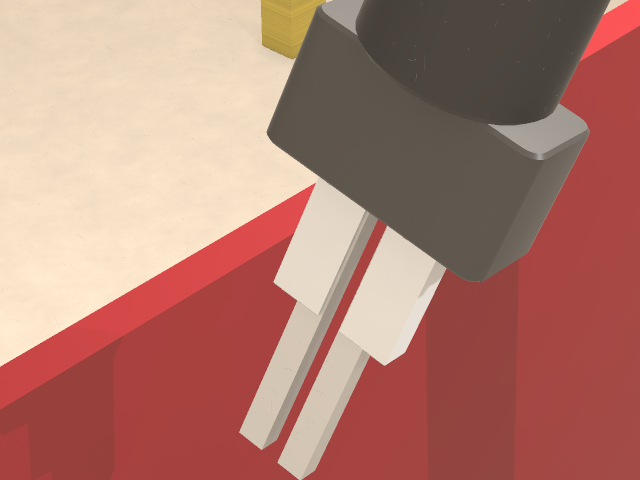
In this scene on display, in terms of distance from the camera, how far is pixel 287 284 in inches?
26.88

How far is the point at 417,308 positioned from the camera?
2.163 ft

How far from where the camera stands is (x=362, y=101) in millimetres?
622

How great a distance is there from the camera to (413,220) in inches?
24.59

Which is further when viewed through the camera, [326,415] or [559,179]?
[326,415]

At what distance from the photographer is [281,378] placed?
700 mm

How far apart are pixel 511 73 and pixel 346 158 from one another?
0.243ft

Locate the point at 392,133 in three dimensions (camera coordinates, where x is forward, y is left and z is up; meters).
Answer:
(0.619, -0.024, 0.036)

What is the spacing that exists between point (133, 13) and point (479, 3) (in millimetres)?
2899

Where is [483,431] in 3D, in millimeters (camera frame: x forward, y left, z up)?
(970, -85, -100)

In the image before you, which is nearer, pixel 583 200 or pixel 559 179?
pixel 559 179

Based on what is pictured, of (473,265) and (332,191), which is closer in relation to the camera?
(473,265)

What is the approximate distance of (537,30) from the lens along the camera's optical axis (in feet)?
1.893

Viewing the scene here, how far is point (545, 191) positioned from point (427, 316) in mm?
269

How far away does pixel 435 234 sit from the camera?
0.621 metres

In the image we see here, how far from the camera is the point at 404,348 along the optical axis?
2.218 ft

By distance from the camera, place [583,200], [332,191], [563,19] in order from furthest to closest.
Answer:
[583,200]
[332,191]
[563,19]

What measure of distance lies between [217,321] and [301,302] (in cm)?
8.8

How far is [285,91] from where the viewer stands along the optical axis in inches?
25.21

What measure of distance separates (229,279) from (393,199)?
0.147m

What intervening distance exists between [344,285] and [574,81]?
26.2cm

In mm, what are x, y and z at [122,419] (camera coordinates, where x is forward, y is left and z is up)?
(741, 79, -72)

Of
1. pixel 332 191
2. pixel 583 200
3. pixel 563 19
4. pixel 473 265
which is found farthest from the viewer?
pixel 583 200
